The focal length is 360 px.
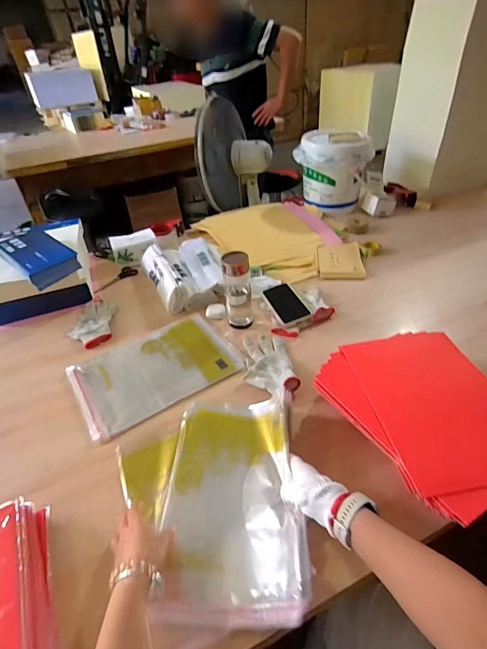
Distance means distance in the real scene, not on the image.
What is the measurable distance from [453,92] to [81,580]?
5.601ft

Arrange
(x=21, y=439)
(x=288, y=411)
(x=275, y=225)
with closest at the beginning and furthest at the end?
(x=288, y=411)
(x=21, y=439)
(x=275, y=225)

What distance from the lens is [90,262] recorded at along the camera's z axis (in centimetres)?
119.4

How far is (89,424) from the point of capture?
704 millimetres

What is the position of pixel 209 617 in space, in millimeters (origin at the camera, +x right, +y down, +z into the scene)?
(-43, 368, 456)

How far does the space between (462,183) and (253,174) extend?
2.674 ft

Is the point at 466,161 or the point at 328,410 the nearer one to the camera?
the point at 328,410

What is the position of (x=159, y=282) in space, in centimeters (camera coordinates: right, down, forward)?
(-23.8, -11.7, 102.4)

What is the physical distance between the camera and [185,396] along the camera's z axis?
0.748 m

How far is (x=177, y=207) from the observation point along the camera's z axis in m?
2.677

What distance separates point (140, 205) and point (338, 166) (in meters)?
1.820

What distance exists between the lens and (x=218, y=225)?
4.342 feet

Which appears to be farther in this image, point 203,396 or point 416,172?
point 416,172

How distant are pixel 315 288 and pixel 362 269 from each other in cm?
19.0

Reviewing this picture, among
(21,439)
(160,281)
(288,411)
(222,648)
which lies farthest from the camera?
(160,281)

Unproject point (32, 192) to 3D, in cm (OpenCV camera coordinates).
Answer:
(-133.6, -83.8, 230.2)

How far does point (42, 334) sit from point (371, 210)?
118.2 cm

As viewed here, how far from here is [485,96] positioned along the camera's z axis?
4.201 ft

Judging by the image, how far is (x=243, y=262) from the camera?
2.686ft

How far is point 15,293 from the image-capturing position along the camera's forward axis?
0.937 meters

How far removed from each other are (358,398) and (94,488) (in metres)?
0.466

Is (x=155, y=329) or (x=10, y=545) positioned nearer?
(x=10, y=545)

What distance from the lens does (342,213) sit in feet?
4.679
